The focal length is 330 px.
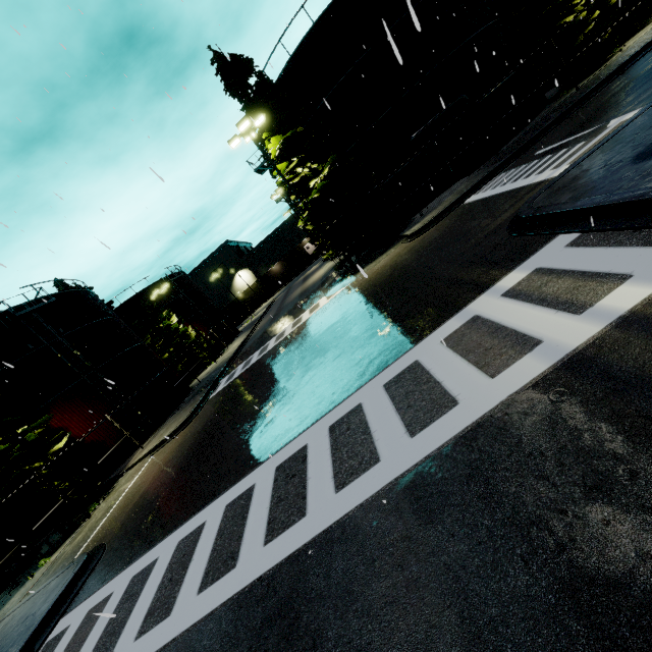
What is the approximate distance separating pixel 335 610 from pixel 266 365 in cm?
1320

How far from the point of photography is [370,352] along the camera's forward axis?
8273 millimetres

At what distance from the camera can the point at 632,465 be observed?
2629 mm

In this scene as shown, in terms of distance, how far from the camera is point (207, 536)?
641 centimetres

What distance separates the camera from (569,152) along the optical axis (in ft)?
34.0

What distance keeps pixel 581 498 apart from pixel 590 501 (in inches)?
2.6

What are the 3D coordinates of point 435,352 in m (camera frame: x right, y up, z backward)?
(2.05, -0.51, -6.11)

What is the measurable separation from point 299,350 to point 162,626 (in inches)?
377

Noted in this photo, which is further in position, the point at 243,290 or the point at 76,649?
the point at 243,290

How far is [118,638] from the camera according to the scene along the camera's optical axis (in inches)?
223

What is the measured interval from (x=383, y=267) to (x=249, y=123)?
417 inches

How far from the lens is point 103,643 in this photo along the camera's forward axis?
5859 millimetres

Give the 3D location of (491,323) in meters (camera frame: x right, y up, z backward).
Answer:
(2.86, 0.04, -5.62)

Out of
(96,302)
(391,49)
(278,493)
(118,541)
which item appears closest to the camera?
(278,493)

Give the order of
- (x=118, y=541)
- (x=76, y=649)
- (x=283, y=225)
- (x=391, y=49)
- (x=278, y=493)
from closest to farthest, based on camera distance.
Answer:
1. (x=278, y=493)
2. (x=76, y=649)
3. (x=118, y=541)
4. (x=391, y=49)
5. (x=283, y=225)

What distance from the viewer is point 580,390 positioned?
3.47 meters

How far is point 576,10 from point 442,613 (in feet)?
99.5

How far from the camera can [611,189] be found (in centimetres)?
593

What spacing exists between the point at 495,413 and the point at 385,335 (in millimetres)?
4620

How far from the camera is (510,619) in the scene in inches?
93.5

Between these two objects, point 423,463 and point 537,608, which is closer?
point 537,608

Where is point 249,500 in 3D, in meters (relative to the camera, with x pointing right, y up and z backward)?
(-1.51, -3.44, -6.42)
